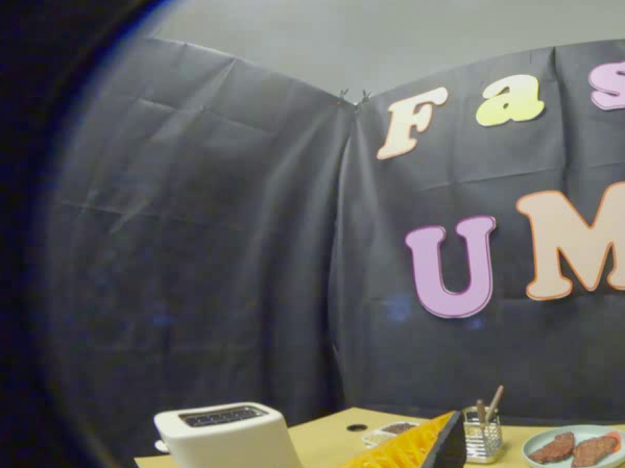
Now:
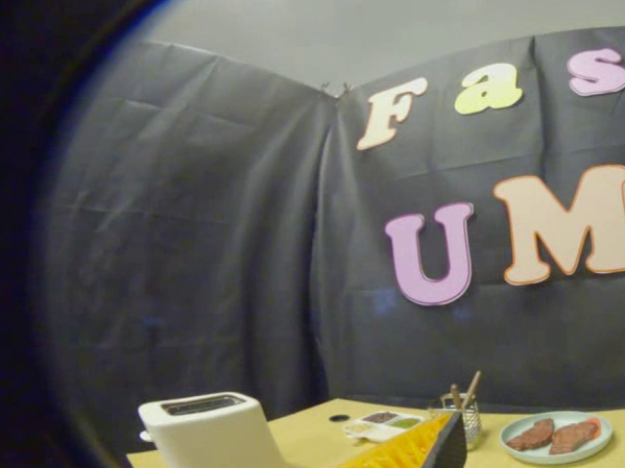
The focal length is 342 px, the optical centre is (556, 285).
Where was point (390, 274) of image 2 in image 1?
[410, 286]
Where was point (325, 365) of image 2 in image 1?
[341, 374]
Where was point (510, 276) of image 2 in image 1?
[532, 291]
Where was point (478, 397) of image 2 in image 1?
[500, 411]
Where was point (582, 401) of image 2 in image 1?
[602, 415]
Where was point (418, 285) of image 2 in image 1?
[439, 297]
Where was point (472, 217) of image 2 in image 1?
[494, 231]
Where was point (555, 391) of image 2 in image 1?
[576, 405]
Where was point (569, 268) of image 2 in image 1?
[590, 284]
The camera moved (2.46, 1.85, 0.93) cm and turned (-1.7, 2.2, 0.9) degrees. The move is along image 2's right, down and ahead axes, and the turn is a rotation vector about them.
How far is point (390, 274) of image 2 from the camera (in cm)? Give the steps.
Same point in image 1: (410, 286)
Lens distortion: too large to triangulate
Depth by eye ≈ 100.4 cm
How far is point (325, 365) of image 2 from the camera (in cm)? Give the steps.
Same point in image 1: (341, 374)
Lens distortion: too large to triangulate
Depth by eye ≈ 101.4 cm
